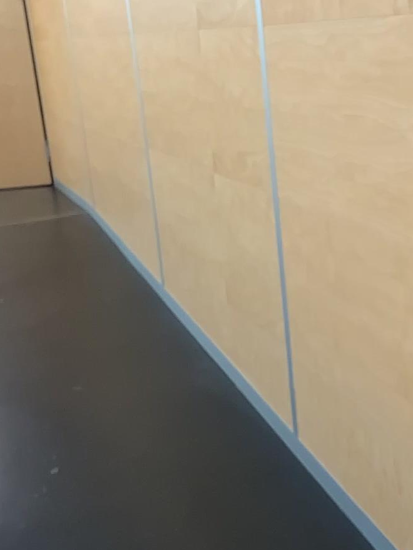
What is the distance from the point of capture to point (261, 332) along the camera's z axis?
3.35 metres

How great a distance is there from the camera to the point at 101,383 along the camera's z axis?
3.89 metres

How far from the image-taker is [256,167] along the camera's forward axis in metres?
3.12

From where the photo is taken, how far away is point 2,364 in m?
4.13

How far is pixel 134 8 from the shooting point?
14.0 feet

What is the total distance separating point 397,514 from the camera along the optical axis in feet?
8.32

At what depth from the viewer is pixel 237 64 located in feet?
10.5

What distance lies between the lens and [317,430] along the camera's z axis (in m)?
3.00

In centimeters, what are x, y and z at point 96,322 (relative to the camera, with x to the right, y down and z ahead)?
(-49, 21, 451)

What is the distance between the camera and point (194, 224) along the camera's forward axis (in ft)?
12.9
